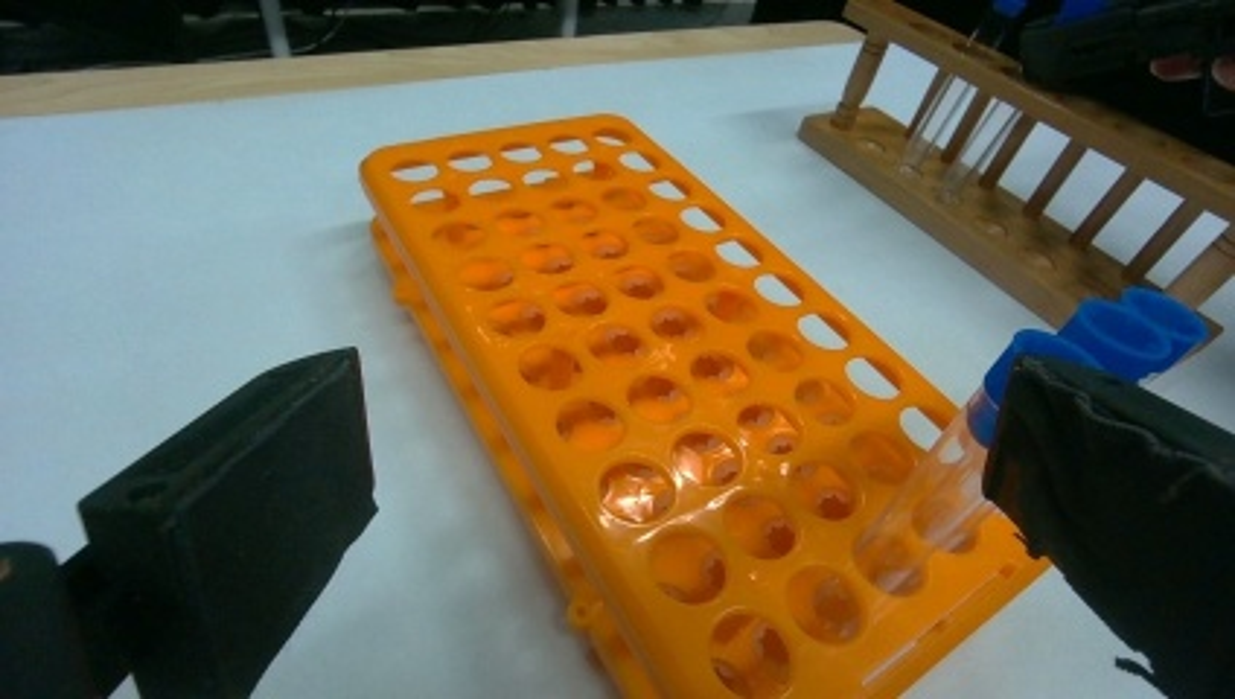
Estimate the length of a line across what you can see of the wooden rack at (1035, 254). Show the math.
True size ≈ 21.2 cm
Edges: (844, 100), (1221, 284)
Size in pixels = √((1221 − 844)² + (284 − 100)²) = 420 px
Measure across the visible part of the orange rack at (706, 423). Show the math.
True size ≈ 12.6 cm
Edges: (511, 494), (839, 306)
Size in pixels = √((839 − 511)² + (494 − 306)²) = 378 px
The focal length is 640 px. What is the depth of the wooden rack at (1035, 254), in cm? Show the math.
Depth = focal length × true size / size in pixels = 640 × 21.2 / 420 = 32.3 cm
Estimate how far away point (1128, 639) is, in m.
0.067
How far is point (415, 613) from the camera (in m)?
0.176
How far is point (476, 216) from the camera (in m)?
0.227
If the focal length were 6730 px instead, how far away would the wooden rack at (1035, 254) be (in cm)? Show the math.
Depth = focal length × true size / size in pixels = 6730 × 21.2 / 420 = 339.7 cm
